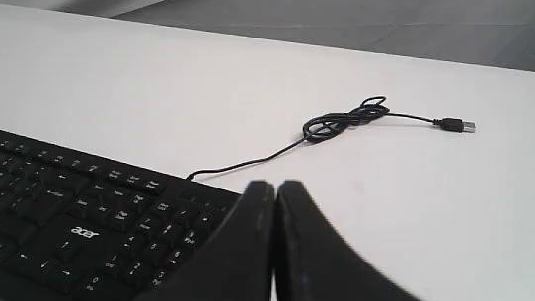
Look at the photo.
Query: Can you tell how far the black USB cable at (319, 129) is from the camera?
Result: About 48.2 centimetres
